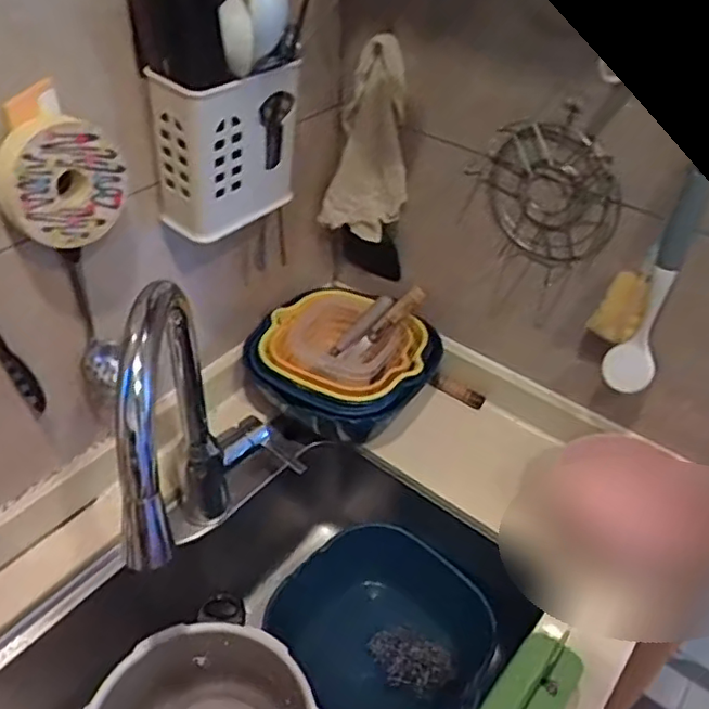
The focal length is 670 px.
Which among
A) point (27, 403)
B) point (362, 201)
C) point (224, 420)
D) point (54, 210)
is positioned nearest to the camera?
point (54, 210)

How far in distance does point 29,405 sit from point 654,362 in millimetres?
656

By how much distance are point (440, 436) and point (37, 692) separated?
1.997 feet

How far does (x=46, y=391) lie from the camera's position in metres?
0.68

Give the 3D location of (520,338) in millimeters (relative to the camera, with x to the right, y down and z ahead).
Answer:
(218, -21, 881)

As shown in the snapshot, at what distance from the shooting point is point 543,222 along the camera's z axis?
0.75m

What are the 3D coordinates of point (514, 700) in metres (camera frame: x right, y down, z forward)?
(0.156, 0.338, 0.657)

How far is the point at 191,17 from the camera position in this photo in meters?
0.55

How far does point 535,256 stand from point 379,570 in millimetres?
461

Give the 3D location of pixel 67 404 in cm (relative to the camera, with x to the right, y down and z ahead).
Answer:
(-29.9, 5.3, 70.3)

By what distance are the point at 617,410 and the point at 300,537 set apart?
19.46 inches

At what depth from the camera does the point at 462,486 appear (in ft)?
3.04

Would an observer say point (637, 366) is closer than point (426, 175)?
Yes

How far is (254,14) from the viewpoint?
581 millimetres

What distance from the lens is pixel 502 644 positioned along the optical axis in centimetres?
87.1

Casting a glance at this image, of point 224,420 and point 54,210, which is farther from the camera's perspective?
point 224,420

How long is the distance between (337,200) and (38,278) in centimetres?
37.9

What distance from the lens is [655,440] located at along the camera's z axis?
2.690 ft

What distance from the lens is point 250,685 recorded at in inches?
30.87

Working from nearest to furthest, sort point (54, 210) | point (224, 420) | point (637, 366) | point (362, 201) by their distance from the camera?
point (54, 210) < point (637, 366) < point (362, 201) < point (224, 420)

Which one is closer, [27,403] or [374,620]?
[27,403]

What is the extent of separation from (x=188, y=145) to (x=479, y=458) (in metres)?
0.56

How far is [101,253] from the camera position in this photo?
2.294 ft
